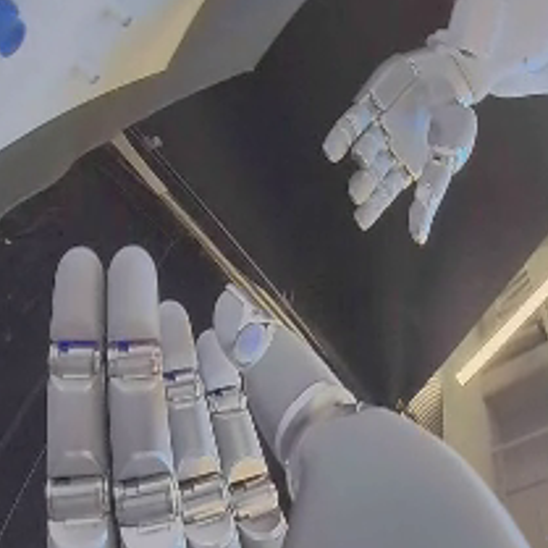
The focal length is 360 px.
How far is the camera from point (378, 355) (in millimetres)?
1326

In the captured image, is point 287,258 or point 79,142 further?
point 287,258

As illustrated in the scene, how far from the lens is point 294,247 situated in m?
1.248

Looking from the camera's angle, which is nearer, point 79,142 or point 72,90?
point 72,90

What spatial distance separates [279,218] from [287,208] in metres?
0.039

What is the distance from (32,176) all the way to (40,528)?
580 millimetres

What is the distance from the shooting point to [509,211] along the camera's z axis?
4.010ft

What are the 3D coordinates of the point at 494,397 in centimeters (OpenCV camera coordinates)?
(188.9, 75.5, 256.2)

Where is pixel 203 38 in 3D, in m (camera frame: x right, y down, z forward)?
(-0.091, -0.240, 0.427)

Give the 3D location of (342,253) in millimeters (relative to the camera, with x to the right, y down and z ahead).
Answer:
(238, -63, 1251)

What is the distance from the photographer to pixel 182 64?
438 millimetres

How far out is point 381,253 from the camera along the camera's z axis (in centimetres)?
126.2

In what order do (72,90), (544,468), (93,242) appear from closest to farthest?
(72,90), (93,242), (544,468)

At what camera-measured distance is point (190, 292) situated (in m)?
0.945

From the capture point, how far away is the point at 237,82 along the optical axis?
1.132 meters

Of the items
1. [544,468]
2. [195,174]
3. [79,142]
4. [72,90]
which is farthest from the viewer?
[544,468]

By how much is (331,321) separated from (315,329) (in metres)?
0.065

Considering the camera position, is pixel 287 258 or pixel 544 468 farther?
pixel 544 468

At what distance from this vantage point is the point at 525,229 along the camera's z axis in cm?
123.5

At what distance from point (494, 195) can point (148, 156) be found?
120.8 centimetres

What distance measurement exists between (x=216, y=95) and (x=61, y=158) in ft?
3.003

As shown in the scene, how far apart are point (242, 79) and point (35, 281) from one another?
0.759 meters

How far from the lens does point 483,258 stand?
126.2cm
